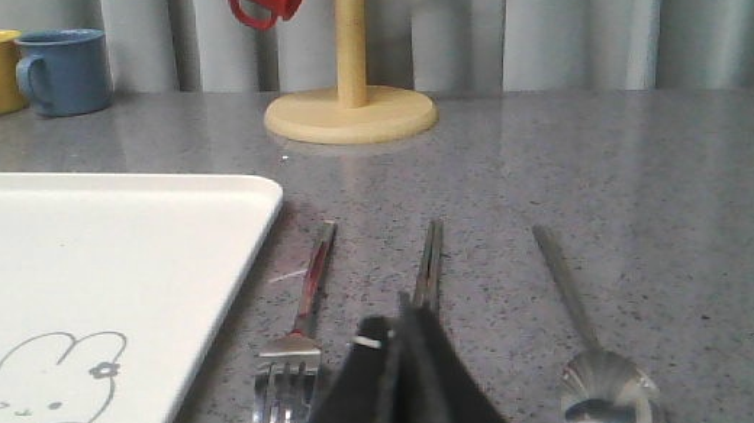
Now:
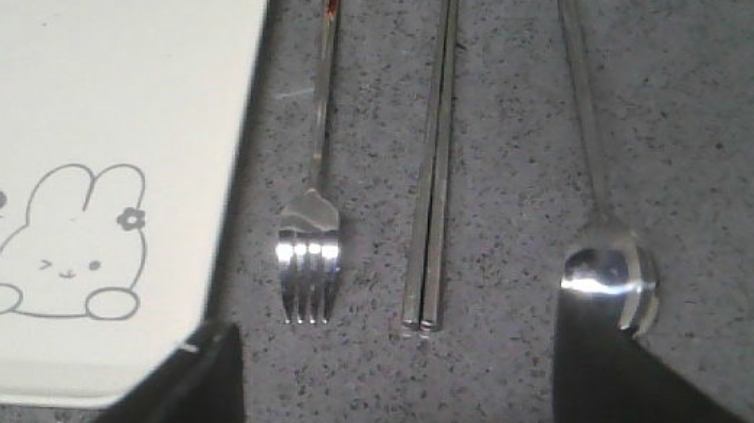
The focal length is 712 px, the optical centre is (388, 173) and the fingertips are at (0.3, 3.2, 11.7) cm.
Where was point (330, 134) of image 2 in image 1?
[318, 311]
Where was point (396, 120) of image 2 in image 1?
[384, 302]
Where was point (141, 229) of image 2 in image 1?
[112, 377]
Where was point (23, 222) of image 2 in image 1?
out of view
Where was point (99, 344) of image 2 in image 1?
out of view
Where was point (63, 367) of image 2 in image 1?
out of view
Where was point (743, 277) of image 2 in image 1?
out of view
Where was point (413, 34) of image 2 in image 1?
[402, 249]
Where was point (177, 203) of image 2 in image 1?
[155, 358]
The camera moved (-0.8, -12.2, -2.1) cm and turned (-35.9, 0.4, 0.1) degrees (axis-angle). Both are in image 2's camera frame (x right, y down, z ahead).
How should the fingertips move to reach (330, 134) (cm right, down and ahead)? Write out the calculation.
Match in image 1: (318, 311)
Lens distortion: small
Corrected for the turn = (318, 311) rotated by (35.9, -0.4, -0.1) degrees = (307, -158)
Parallax in y = -158 − 134 = -292 px
Pixels from centre = -158 − 173 = -331 px
Depth = (focal length × move down − pixels from centre × move ahead) / parallax = (712 × (-12.2) − (-331) × (-2.1)) / (-292) = (-8686.4 − 695.1) / (-292) = -9381.5 / (-292) = 32.1 cm
Right of the camera = (x − centre x) × depth / focal length = (330 − 388) × 32.1 / 712 = -2.6 cm
Down from the camera = (y − centre y) × depth / focal length = (134 − 173) × 32.1 / 712 = -1.8 cm
From the fingertips = (right, down, depth) − fingertips = (-2.6, -1.8, 32.1) − (0.3, 3.2, 11.7) = (-2.9, -5.0, 20.4) cm
Between the fingers? no
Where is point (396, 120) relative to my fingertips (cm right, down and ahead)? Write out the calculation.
Match in image 1: (384, 302)
Lens distortion: small
Corrected for the turn = (384, 302) rotated by (35.9, -0.4, -0.1) degrees = (378, -169)
Parallax in y = -169 − 120 = -289 px
Pixels from centre = -169 − 173 = -342 px
Depth = (focal length × move down − pixels from centre × move ahead) / parallax = (712 × (-12.2) − (-342) × (-2.1)) / (-289) = (-8686.4 − 718.2) / (-289) = -9404.6 / (-289) = 32.5 cm
Right of the camera = (x − centre x) × depth / focal length = (396 − 388) × 32.5 / 712 = 0.4 cm
Down from the camera = (y − centre y) × depth / focal length = (120 − 173) × 32.5 / 712 = -2.4 cm
From the fingertips = (right, down, depth) − fingertips = (0.4, -2.4, 32.5) − (0.3, 3.2, 11.7) = (0.1, -5.6, 20.8) cm
Between the fingers? no
